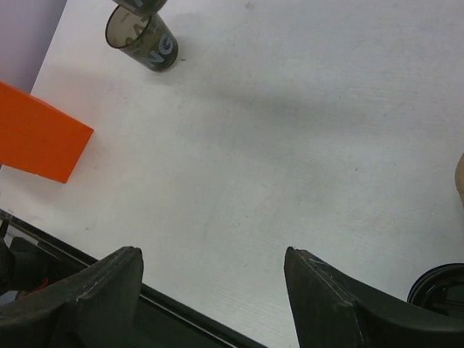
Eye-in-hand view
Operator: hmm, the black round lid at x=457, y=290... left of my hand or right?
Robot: right
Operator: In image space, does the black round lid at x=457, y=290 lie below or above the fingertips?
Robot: below
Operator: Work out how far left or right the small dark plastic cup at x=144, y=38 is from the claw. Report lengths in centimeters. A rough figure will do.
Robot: 9 to the left
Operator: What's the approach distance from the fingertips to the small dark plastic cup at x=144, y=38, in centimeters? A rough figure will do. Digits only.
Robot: 39
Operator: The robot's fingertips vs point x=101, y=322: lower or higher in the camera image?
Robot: higher
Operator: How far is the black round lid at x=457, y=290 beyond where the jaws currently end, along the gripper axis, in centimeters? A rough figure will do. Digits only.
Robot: 4
